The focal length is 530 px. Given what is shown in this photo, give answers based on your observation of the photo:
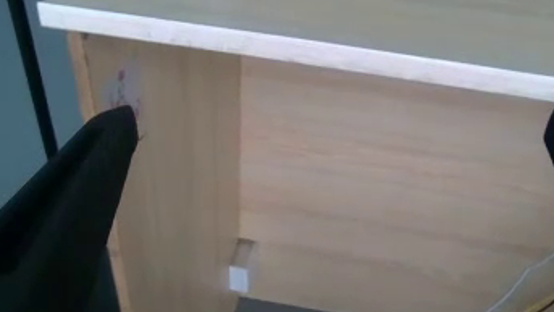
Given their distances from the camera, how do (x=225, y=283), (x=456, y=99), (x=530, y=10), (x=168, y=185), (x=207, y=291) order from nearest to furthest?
1. (x=530, y=10)
2. (x=168, y=185)
3. (x=456, y=99)
4. (x=207, y=291)
5. (x=225, y=283)

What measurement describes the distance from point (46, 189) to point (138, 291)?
592 millimetres

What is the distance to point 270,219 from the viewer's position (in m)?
1.159

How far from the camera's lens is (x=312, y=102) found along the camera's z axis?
0.958 metres

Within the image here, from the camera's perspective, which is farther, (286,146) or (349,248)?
(349,248)

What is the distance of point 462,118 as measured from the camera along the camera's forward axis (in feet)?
3.025

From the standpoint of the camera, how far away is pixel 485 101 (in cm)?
89.0

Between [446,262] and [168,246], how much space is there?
670 millimetres

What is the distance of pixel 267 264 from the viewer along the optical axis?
1254mm

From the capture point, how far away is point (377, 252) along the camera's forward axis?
1162 mm

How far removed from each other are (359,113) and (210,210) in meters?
0.316

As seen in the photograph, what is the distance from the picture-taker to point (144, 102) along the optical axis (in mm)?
551

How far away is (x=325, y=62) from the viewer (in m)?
0.359

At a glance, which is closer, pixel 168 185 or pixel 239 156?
pixel 168 185

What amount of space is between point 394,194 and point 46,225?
3.295 ft

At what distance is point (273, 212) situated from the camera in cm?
114.2

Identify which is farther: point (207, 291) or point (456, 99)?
point (207, 291)

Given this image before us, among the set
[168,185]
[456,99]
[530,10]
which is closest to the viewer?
[530,10]

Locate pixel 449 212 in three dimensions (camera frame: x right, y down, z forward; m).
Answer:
(0.353, 0.115, 1.055)

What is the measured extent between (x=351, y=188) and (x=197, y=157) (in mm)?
393

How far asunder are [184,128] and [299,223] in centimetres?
51.9

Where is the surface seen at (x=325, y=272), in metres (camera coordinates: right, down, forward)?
(0.116, 0.271, 1.232)

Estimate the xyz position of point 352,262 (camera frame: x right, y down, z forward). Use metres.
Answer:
(0.175, 0.242, 1.195)
